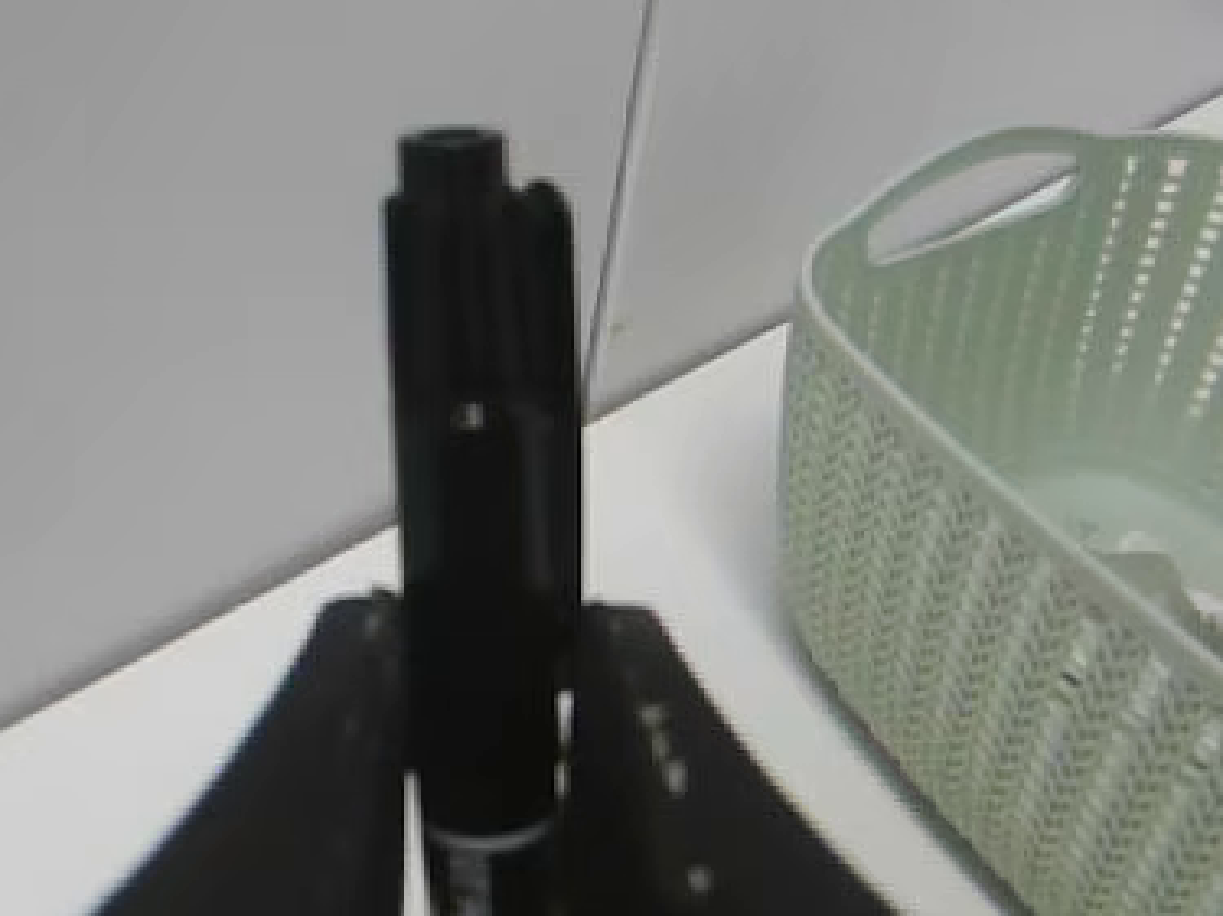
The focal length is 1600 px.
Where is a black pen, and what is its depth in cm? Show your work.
Pixel: (474, 249)
Endpoints: (408, 634), (564, 628)
Span in pixels = sqrt((564 - 408)^2 + (634 - 628)^2) = 156 px
Actual span ≈ 1.1 cm
Depth = focal length * actual span / span in pixels = 1600 * 1.1 / 156 = 11.3 cm
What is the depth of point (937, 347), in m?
0.373
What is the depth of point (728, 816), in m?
0.086
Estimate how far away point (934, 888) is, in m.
0.310
